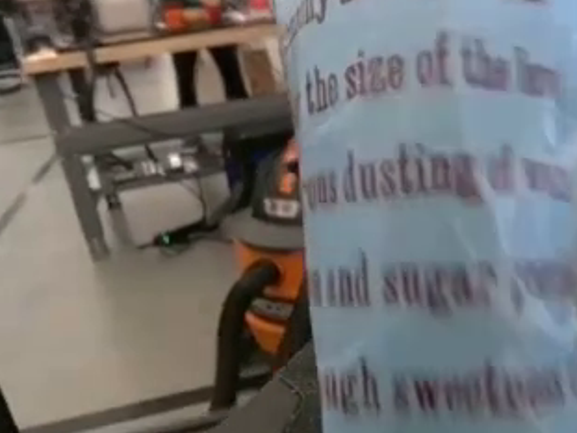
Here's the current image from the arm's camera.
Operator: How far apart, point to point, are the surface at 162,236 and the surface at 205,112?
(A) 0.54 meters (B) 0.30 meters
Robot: (A) 0.54 meters
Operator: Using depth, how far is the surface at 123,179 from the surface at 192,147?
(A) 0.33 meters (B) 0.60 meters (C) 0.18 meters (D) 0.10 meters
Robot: (A) 0.33 meters
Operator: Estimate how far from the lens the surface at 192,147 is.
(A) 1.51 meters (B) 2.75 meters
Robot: (B) 2.75 meters
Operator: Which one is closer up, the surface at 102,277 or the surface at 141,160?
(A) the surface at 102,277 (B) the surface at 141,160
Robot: (A) the surface at 102,277
